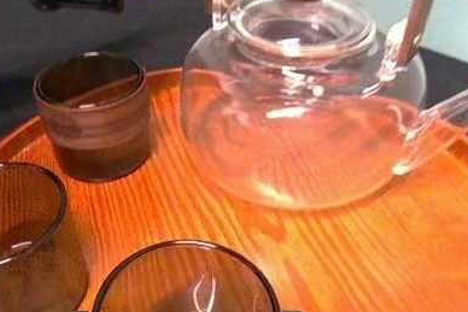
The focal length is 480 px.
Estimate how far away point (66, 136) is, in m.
0.287
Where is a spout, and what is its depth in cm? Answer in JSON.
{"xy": [454, 116], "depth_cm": 23.0}
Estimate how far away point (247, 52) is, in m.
0.253
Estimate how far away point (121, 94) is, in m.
0.328
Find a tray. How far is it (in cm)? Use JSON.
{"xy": [422, 281], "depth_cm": 23.5}
